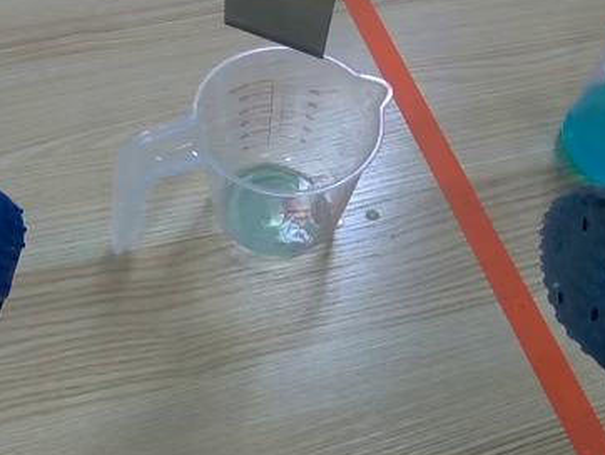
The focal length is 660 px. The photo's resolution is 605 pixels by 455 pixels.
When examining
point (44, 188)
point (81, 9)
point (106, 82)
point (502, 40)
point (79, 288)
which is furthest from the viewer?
point (502, 40)

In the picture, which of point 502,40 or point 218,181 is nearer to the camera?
point 218,181

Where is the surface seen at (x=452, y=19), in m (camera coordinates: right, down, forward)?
(0.111, -0.156, 0.496)

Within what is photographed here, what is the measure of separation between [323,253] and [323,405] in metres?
0.086

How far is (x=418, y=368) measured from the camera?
0.356m

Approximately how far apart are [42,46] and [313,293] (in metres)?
0.255

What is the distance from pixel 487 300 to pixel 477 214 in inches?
2.20

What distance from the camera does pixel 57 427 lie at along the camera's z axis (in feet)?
1.031

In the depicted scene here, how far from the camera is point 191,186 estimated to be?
39.3 centimetres

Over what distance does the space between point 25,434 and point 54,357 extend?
39 millimetres

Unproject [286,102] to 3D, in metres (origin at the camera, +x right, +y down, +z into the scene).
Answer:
(-0.009, -0.070, 0.366)

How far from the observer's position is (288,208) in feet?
1.046

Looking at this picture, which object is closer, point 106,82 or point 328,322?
point 328,322

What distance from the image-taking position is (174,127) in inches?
12.38

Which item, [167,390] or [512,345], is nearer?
[167,390]

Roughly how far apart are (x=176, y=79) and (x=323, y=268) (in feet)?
0.545

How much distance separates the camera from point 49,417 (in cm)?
31.6

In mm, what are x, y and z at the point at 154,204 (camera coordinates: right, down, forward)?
(-88, -13, 383)

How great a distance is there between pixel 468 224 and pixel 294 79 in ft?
0.457

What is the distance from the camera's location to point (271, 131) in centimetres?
38.6

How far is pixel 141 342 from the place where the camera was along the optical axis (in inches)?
13.43

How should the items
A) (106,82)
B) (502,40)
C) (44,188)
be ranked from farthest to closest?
(502,40)
(106,82)
(44,188)

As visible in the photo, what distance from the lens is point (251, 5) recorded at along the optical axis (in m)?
0.326
